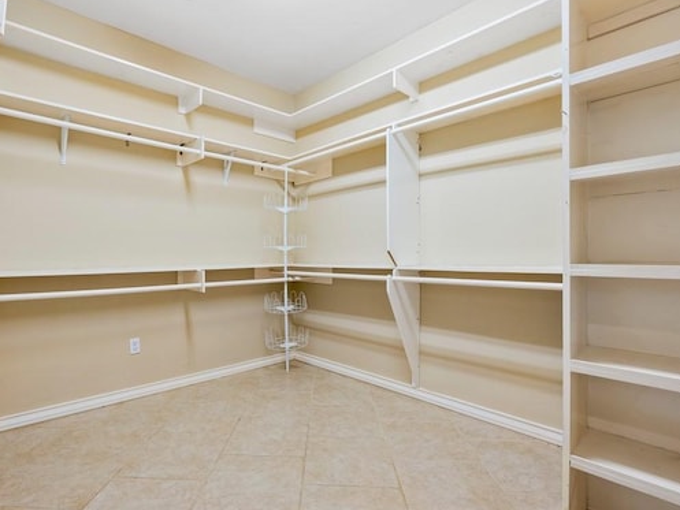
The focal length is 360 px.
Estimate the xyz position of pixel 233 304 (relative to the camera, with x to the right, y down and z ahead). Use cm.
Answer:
(-97, 45, 313)

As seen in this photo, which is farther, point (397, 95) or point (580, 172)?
point (397, 95)

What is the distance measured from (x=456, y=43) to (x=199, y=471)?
2.72 meters

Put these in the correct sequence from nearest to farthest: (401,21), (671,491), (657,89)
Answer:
(671,491) → (657,89) → (401,21)

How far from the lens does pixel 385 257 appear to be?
2.88 meters

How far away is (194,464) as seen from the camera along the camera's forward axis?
1.71 meters

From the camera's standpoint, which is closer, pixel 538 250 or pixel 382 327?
pixel 538 250

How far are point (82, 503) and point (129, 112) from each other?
2411mm

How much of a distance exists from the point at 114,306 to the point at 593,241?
9.12 ft

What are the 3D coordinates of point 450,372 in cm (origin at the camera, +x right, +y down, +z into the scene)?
(74, 81, 252)

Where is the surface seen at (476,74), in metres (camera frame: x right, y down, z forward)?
(0.85, -1.15, 2.42)

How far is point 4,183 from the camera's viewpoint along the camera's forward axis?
1.97m

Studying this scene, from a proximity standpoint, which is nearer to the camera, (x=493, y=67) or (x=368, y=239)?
(x=493, y=67)

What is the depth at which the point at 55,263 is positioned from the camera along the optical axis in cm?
212

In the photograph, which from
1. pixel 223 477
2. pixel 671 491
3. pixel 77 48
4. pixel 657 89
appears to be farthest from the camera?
pixel 77 48

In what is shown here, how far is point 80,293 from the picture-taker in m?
2.02

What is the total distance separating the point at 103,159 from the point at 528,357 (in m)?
3.02

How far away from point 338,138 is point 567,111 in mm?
2212

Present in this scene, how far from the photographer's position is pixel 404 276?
8.20 ft

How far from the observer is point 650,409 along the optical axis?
4.39 ft

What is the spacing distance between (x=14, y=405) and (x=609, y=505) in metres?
3.02

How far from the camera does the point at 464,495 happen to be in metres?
1.58

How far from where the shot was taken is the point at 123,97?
2.48 meters
